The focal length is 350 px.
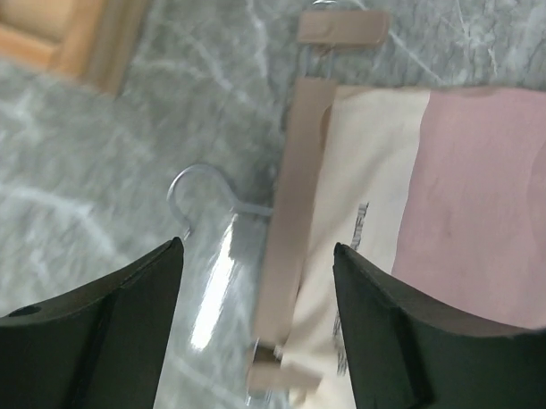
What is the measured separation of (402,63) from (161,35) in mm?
178

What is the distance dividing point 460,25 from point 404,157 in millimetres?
103

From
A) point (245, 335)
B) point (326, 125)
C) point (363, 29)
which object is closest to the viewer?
point (363, 29)

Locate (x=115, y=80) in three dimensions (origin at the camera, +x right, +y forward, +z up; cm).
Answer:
(-11.3, 25.1, 8.9)

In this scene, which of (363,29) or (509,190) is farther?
(509,190)

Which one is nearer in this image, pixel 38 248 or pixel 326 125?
pixel 326 125

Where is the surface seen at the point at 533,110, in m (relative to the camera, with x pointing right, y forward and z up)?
(0.189, 0.252, 0.068)

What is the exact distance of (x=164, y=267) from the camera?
0.12 metres

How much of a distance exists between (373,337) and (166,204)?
207 millimetres

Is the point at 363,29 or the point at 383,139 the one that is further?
the point at 383,139

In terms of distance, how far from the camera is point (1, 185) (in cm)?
26.6

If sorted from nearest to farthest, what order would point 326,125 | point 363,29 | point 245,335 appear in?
point 363,29 → point 326,125 → point 245,335

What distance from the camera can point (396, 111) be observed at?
25.4 cm

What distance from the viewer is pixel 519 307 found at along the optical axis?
0.26 metres

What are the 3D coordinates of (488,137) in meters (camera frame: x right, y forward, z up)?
(0.157, 0.253, 0.049)

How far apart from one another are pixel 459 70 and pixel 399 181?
0.09m

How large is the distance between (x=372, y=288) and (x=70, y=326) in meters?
0.07

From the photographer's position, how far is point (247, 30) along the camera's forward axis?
25.6cm

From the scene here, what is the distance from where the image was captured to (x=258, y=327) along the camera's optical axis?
0.842 feet

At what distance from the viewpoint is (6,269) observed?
26.9 centimetres

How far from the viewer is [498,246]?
256 mm

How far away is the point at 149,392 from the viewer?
11.0cm

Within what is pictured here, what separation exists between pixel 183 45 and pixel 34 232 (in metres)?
0.18
